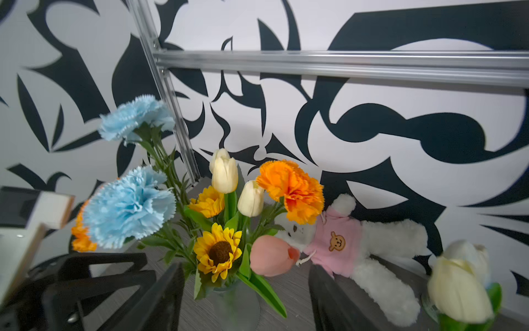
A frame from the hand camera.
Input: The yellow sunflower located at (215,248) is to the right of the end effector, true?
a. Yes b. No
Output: b
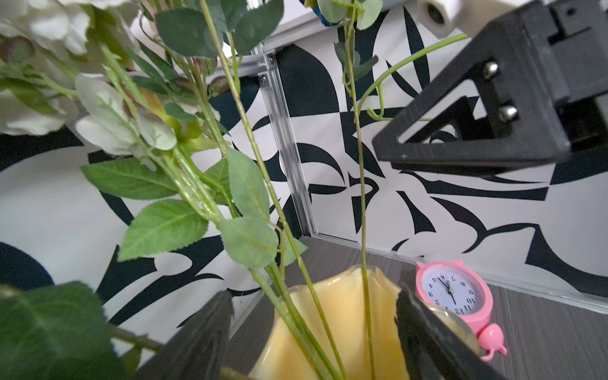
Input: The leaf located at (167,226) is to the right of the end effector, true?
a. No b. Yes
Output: a
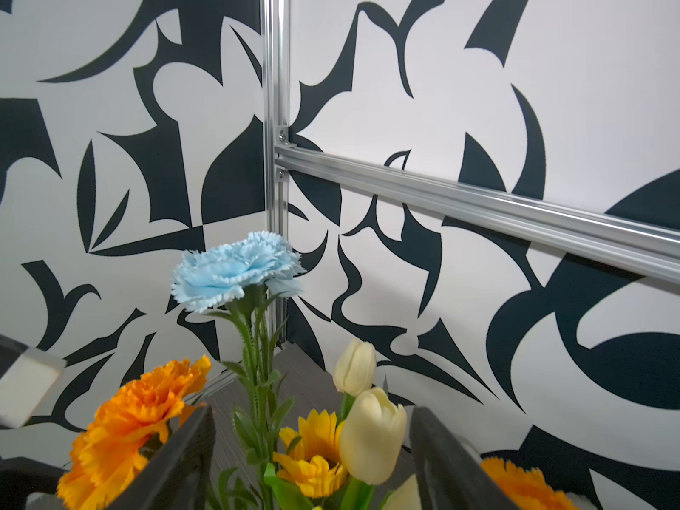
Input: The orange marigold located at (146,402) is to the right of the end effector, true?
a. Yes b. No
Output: b
